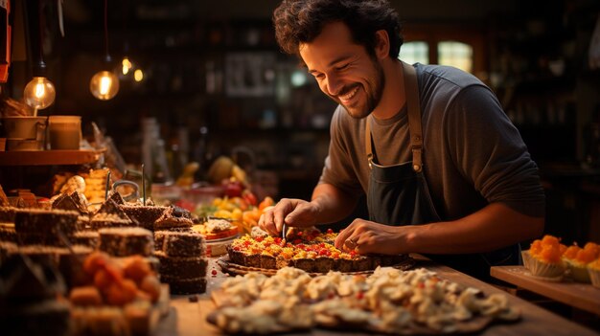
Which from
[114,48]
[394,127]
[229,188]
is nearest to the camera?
[394,127]

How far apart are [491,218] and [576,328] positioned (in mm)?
908

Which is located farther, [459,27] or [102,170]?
[459,27]

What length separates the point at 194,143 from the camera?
395 inches

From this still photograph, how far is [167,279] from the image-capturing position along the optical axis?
228 cm

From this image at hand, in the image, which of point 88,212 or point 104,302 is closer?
point 104,302

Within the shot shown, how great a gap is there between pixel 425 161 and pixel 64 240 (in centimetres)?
167

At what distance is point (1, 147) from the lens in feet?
10.7

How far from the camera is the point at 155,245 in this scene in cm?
241

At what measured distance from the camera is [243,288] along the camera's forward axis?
204cm

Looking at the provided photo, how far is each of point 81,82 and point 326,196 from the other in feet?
23.6

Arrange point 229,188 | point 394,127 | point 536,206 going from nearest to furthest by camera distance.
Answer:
1. point 536,206
2. point 394,127
3. point 229,188

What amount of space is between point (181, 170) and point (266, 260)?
399 centimetres

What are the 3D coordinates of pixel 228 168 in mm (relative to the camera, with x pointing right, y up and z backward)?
(-664, 0, -6371)

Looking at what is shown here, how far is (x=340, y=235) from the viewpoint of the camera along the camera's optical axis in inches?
107

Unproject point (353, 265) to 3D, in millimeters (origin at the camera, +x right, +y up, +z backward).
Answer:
(203, -373, -2609)

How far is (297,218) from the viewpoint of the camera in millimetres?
3178

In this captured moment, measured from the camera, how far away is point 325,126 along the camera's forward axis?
1018 centimetres

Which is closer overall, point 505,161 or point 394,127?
point 505,161

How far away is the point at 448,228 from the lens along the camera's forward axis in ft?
9.09

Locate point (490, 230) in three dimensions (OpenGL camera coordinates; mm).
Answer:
(761, -249, -2738)

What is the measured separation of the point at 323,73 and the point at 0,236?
1.50 m

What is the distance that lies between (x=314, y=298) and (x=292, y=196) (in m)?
6.57
